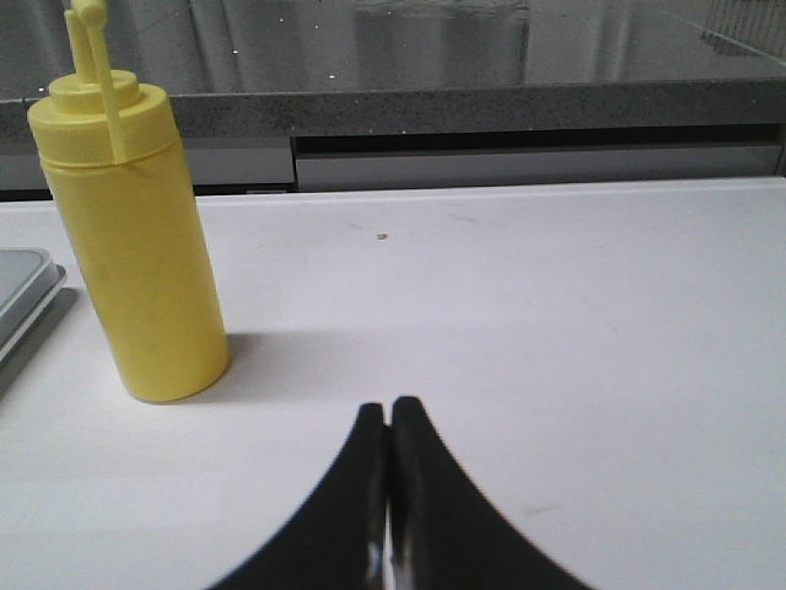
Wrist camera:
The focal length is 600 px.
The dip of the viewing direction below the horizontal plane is 34 degrees.
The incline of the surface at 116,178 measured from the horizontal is 90 degrees.
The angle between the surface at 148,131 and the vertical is 7 degrees.
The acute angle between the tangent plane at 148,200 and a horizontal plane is 89 degrees.
